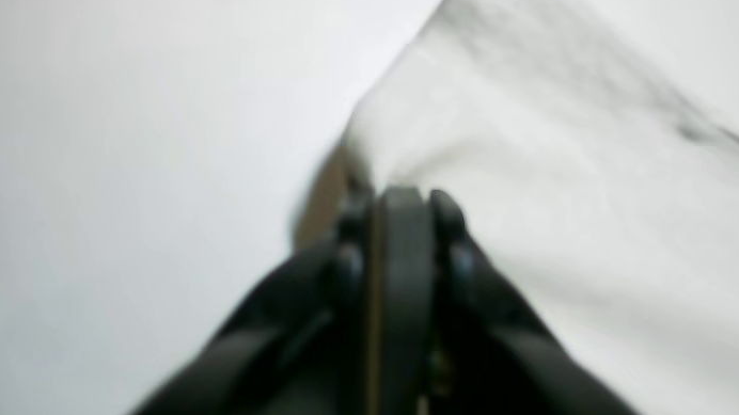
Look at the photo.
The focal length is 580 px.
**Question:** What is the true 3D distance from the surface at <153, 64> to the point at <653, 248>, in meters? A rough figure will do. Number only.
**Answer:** 0.14

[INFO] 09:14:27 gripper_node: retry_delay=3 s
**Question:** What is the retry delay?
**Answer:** The retry delay is 3 s.

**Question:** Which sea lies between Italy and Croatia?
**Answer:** The Adriatic Sea

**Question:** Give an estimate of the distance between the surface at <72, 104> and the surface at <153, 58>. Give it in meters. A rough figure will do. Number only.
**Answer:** 0.02

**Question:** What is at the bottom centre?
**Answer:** It is a dark, blurry device that looks like the gripper.

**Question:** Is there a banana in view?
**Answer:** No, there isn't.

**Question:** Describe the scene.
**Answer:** A dark gripper reaches in from the bottom of a very blurry close-up. It is at the edge of a pale, whitish piece of what looks like fabric, which extends to the right. The background on the left is a plain, pale surface.

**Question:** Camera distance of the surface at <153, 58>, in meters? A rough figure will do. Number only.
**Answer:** 0.15

